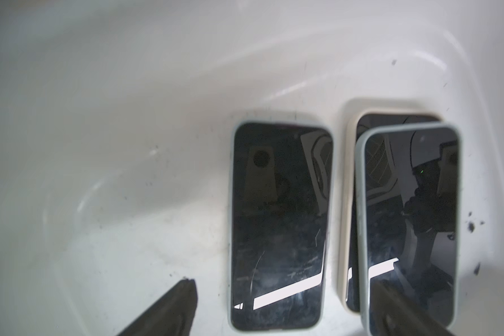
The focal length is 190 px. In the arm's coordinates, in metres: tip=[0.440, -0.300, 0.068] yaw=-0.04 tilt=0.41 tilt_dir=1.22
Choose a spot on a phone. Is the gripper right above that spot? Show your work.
Phone: at (281, 173)
Spot straight below the gripper: (268, 244)
Error right in the image ≈ 0.009 m
Error up in the image ≈ 0.048 m
Image right, in the arm's axes = (cos(yaw), sin(yaw)) = (cos(-0.04), sin(-0.04)) = (0.999, -0.040)
Image up, in the arm's axes = (-sin(yaw), cos(yaw)) = (0.040, 0.999)
Move = error right · image right + error up · image up = 0.009 · (0.999, -0.040) + 0.048 · (0.040, 0.999) = (0.011, 0.048) m
Goal = tip + move = (0.440, -0.300) + (0.011, 0.048) = (0.451, -0.252) m
Distance to move = √(0.011² + 0.048²) = 0.049 m
Lined up (within 0.02 m)? 0.049 ≥ 0.02, so no
